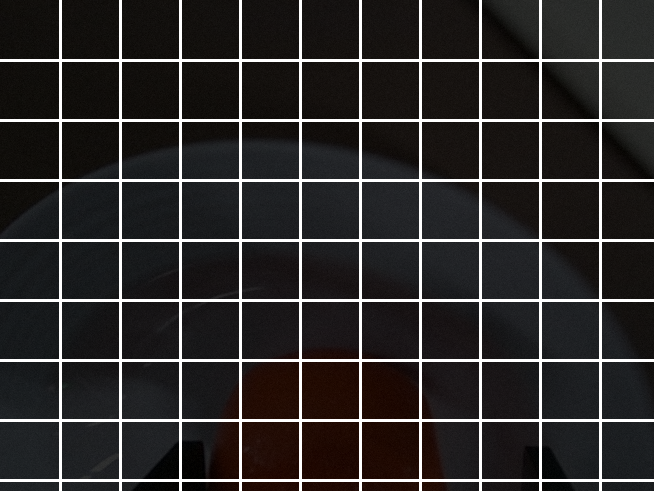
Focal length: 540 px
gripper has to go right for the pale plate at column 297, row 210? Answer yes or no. no
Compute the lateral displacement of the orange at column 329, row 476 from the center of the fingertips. Measured sideways from the fingers, the position of the orange at column 329, row 476 is 6 mm to the left.
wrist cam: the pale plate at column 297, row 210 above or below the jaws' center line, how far For the arm to point straight at the pale plate at column 297, row 210, its up/down shift in the gripper's own frame is 80 mm up.
